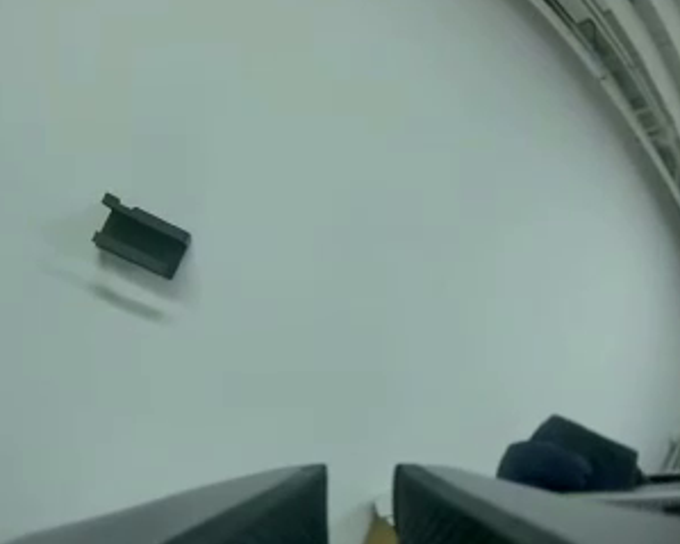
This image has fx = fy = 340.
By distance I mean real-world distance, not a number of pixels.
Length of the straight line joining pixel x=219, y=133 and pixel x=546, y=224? about 1128 millimetres
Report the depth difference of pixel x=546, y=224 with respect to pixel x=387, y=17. about 278 millimetres
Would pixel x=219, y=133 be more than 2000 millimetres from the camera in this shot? no
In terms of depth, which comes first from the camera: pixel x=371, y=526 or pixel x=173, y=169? pixel x=173, y=169
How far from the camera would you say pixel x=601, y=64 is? about 1325 millimetres
